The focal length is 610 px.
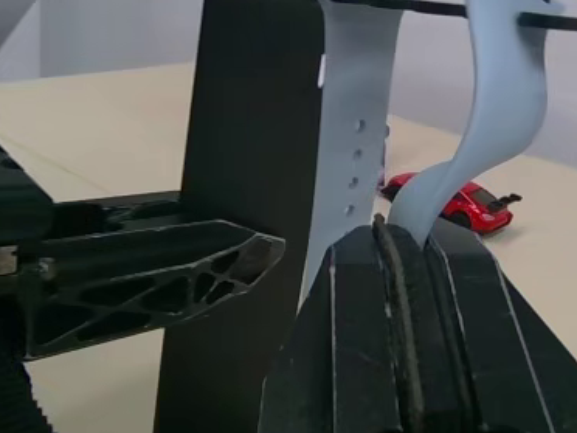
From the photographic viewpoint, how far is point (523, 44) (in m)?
0.086

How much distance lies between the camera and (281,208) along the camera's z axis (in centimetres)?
15.0

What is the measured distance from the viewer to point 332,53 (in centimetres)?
12.3

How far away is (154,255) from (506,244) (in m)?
0.350

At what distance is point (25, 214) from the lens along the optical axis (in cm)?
11.6

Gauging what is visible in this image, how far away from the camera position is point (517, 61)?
8.6 centimetres

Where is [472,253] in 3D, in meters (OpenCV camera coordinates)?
(0.023, 0.005, 0.076)

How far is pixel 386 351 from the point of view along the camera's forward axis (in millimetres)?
64

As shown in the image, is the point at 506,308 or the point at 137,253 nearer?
the point at 506,308

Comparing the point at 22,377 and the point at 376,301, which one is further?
the point at 22,377

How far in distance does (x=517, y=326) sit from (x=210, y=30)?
0.312 ft

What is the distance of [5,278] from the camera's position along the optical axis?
4.64 inches

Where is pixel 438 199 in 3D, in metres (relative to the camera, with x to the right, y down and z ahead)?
(0.020, -0.002, 0.081)

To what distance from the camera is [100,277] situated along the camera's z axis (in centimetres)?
12.8

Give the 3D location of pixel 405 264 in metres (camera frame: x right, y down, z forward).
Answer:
(0.014, 0.006, 0.074)

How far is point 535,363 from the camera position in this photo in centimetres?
6.3

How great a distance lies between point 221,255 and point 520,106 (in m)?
0.079

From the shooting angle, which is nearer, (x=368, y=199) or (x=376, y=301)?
(x=376, y=301)

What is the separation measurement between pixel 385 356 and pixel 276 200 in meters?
0.089
